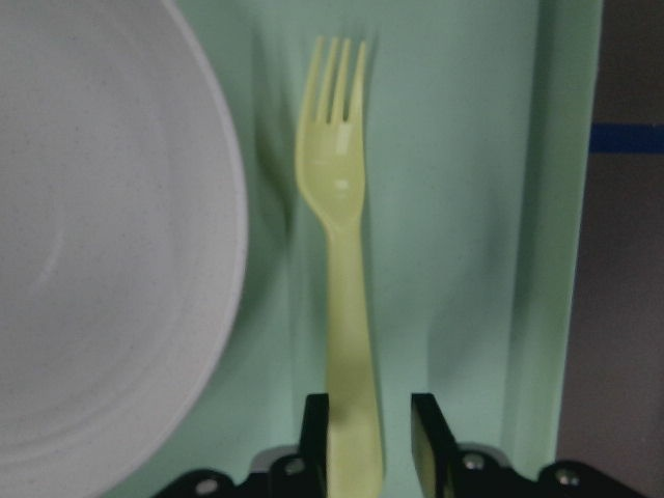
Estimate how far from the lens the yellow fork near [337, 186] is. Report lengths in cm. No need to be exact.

Approximately 16 cm.

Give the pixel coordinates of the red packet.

This photo doesn't show any red packet.

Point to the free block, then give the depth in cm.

I can't see the free block here.

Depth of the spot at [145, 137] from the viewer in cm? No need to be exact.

Maybe 15 cm.

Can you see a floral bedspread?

No

